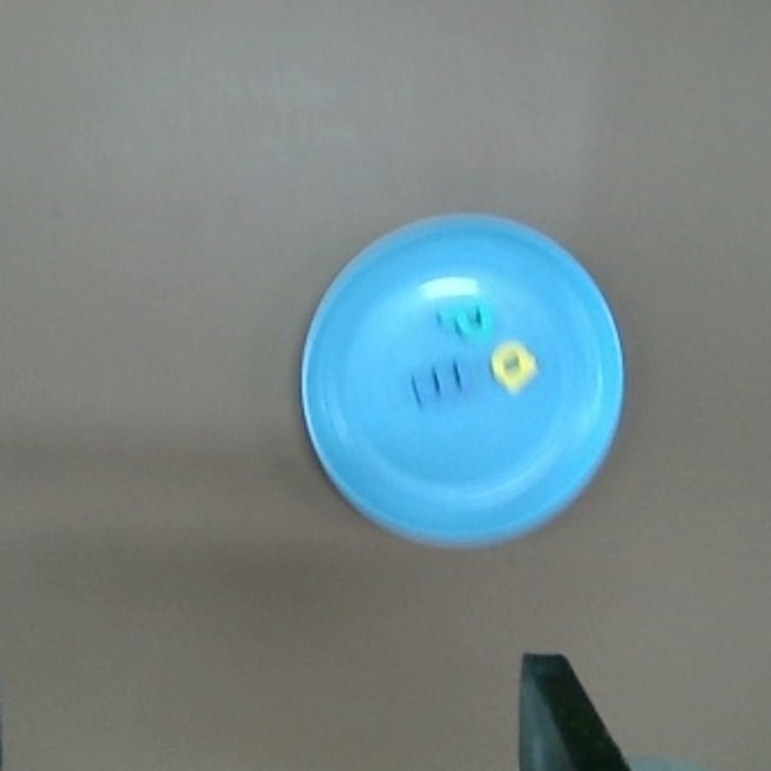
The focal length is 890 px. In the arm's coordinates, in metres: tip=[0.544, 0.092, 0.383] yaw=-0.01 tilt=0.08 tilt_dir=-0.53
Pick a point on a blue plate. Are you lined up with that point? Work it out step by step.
Blue plate: at (460, 364)
Spot straight below the gripper: (259, 362)
Error right in the image ~ 0.125 m
Error up in the image ~ -0.006 m
Image right, in the arm's axes = (cos(yaw), sin(yaw)) = (cos(-0.01), sin(-0.01)) = (1.000, -0.010)
Image up, in the arm's axes = (-sin(yaw), cos(yaw)) = (0.010, 1.000)
Move = error right * image right + error up * image up = 0.125 * (1.000, -0.010) + (-0.006) * (0.010, 1.000) = (0.125, -0.007) m
New position = tip + move = (0.544, 0.092) + (0.125, -0.007) = (0.669, 0.085) m
Length of the move = sqrt(0.125**2 + (-0.007)**2) = 0.125 m
Lined up (within 0.02 m)? 0.125 >= 0.02, so no
